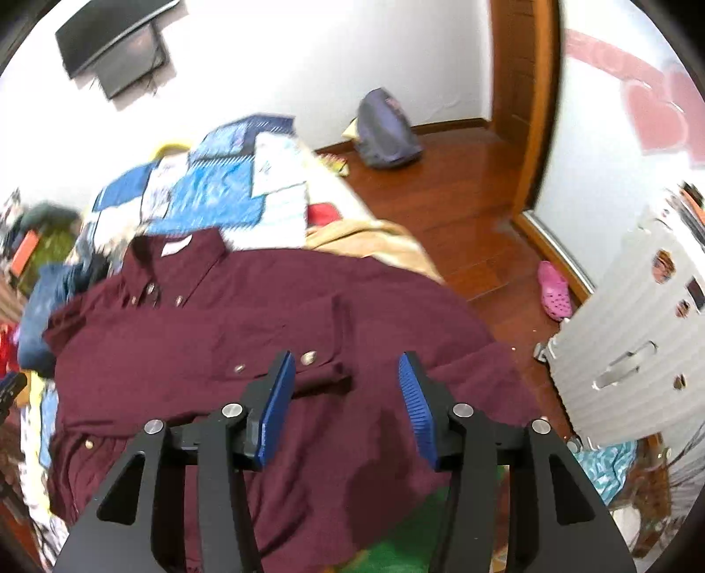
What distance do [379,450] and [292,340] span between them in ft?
0.45

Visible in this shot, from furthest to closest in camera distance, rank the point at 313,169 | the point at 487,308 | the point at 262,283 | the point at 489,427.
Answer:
the point at 487,308, the point at 313,169, the point at 262,283, the point at 489,427

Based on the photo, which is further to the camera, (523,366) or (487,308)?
(487,308)

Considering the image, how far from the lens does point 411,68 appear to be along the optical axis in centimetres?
117.2

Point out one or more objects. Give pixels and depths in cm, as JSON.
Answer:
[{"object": "dark maroon button-up shirt", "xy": [247, 335], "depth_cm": 28.5}]

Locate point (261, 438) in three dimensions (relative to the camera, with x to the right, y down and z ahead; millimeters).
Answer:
(-23, 41, 66)

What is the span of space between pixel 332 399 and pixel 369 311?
10.0 centimetres

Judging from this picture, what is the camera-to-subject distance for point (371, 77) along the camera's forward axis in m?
1.19

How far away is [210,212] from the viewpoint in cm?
50.3

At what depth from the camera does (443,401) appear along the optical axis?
7.9cm

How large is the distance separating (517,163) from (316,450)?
1780mm

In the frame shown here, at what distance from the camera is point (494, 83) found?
121.4 cm

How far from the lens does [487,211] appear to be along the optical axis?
1.07 metres

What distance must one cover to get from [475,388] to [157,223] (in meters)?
0.62

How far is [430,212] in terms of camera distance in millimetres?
1116

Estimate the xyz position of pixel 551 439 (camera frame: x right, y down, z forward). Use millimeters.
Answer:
(60, 43, 53)

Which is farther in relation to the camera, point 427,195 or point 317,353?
point 427,195

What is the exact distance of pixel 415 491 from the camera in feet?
0.52
